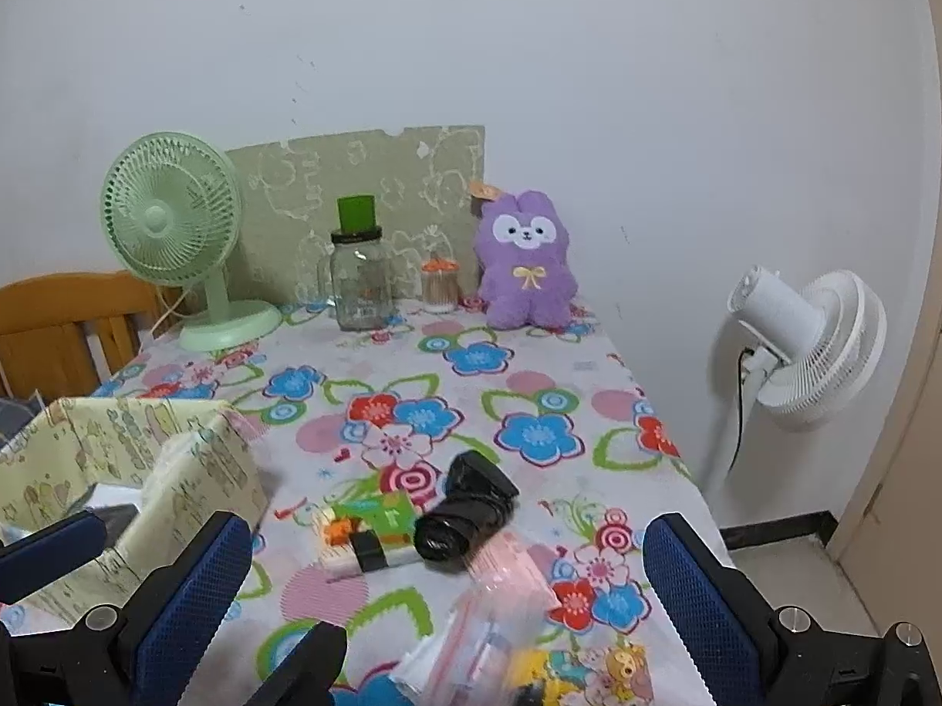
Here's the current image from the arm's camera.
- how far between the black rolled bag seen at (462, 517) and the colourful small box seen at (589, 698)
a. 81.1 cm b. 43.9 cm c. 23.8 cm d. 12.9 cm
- d.
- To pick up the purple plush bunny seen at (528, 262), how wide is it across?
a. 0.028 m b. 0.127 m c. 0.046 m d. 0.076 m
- b.
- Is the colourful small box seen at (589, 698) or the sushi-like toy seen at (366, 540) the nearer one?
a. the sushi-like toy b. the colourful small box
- b.
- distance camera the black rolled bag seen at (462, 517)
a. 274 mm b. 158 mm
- a.
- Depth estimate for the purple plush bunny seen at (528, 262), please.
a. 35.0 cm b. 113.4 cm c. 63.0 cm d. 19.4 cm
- c.
